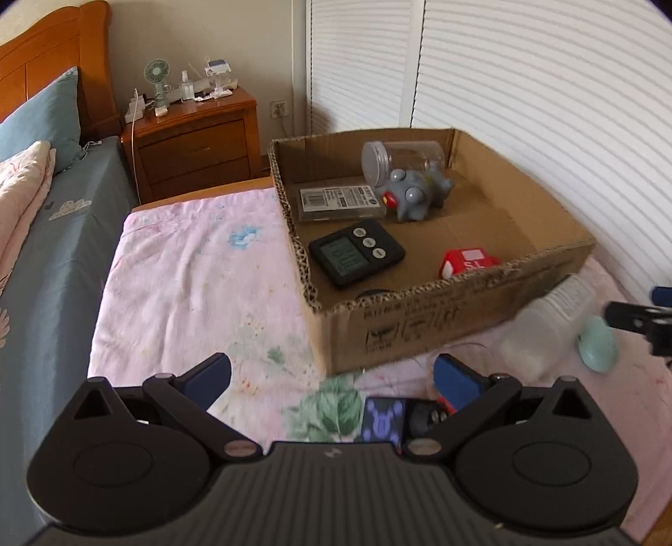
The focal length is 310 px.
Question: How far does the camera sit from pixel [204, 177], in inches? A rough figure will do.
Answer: 40 in.

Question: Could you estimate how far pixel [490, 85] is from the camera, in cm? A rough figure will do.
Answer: 46 cm.

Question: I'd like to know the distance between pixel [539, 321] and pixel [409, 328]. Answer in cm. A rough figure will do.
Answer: 9 cm.

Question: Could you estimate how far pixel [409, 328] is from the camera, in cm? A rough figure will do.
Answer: 19 cm.

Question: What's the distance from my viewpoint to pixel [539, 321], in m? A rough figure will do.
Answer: 0.17 m.

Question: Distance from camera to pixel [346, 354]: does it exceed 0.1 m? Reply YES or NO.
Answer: YES.

